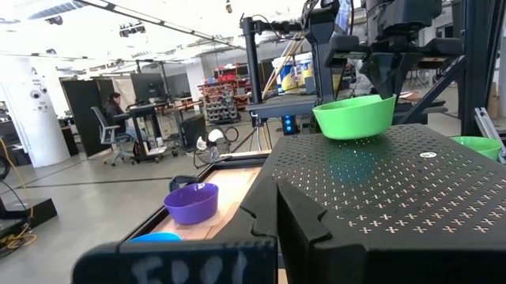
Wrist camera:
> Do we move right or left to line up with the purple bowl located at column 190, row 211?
Left
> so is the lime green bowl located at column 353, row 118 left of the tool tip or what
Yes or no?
No
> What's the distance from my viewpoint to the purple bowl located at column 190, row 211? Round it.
46 cm
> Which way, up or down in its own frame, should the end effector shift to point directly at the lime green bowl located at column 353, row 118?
Down
